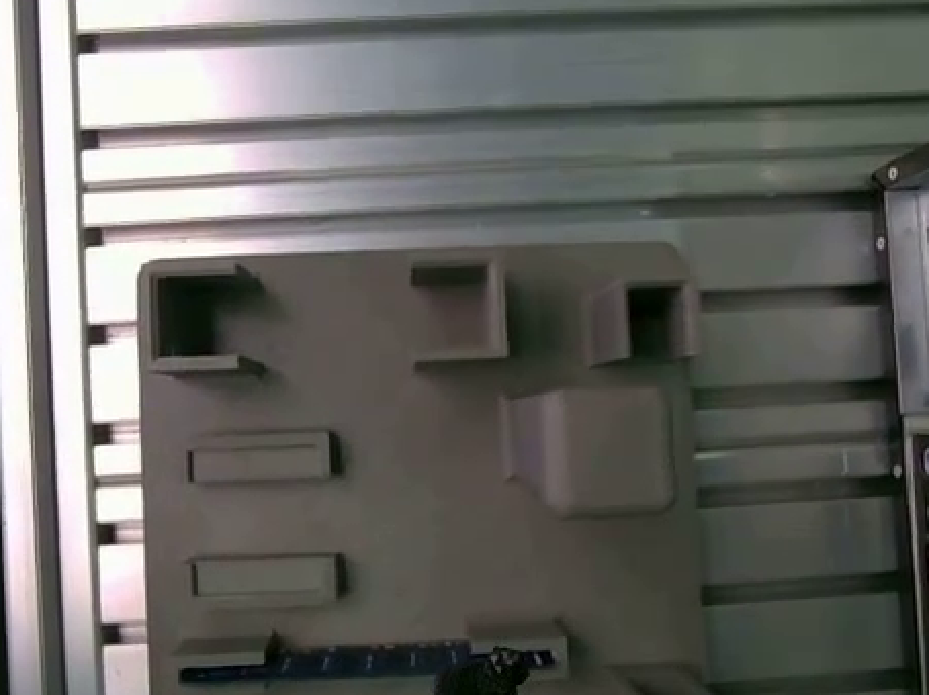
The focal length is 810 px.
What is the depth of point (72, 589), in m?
0.319
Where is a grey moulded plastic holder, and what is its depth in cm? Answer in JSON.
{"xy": [189, 293], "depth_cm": 30.9}
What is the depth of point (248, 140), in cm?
32.8
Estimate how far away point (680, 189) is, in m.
0.332
